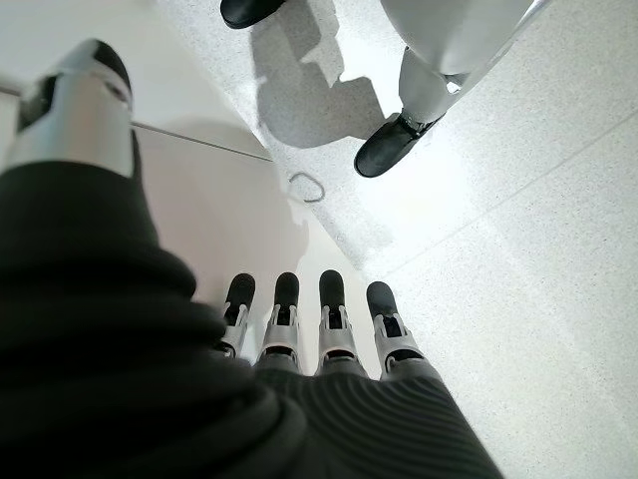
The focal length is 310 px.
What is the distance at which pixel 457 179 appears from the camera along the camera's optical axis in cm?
56.0

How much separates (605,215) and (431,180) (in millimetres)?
290

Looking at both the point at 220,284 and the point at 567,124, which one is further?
the point at 567,124

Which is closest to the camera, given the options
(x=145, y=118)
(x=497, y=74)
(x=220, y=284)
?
(x=220, y=284)

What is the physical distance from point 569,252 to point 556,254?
0.068ft

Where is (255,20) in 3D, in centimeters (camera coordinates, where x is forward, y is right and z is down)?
(55.2, -7.3, -34.4)

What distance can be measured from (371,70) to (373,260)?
0.339 m

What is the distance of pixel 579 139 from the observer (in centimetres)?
53.4

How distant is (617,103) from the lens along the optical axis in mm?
522

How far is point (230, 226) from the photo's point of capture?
0.675 feet

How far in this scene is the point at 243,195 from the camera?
27.0 cm

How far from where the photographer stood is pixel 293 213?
0.403 metres

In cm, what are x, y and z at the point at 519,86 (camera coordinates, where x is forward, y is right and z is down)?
(53.2, 36.6, -22.1)

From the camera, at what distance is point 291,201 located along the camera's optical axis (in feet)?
1.443

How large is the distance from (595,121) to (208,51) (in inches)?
25.92

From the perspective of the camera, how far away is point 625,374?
0.575 meters

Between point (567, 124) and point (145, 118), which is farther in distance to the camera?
point (567, 124)
